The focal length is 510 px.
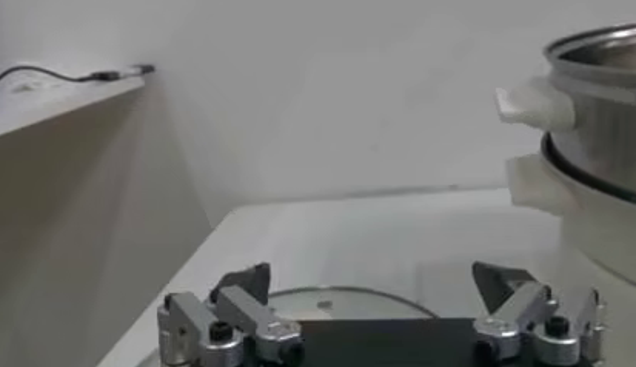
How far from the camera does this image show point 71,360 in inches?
37.80

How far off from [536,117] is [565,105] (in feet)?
0.064

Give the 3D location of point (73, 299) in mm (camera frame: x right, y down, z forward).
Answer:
(-422, 199, 908)

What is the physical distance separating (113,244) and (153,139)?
202mm

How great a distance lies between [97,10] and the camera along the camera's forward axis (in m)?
0.723

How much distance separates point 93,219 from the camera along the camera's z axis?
0.843m

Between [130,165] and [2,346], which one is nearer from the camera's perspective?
[130,165]

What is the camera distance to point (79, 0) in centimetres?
72.4

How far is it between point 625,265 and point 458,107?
1.299ft

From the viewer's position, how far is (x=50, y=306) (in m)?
0.924

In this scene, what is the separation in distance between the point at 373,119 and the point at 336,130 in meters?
0.055

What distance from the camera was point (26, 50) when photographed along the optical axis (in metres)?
0.769

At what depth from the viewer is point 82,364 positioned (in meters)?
0.957

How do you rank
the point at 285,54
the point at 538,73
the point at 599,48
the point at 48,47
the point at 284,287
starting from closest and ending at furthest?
1. the point at 599,48
2. the point at 284,287
3. the point at 538,73
4. the point at 285,54
5. the point at 48,47

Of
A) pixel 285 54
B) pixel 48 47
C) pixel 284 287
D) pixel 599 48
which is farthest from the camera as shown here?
pixel 48 47

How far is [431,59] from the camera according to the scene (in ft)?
2.131

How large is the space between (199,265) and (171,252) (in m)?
0.242

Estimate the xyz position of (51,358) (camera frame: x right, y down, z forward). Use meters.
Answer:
(-0.486, 0.318, 0.968)

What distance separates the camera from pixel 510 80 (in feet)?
2.094

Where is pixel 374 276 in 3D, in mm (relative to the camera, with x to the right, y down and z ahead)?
(60, 96, 529)

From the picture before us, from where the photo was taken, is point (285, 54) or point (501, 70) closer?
point (501, 70)

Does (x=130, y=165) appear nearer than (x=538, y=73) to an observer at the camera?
No

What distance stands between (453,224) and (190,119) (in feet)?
1.330
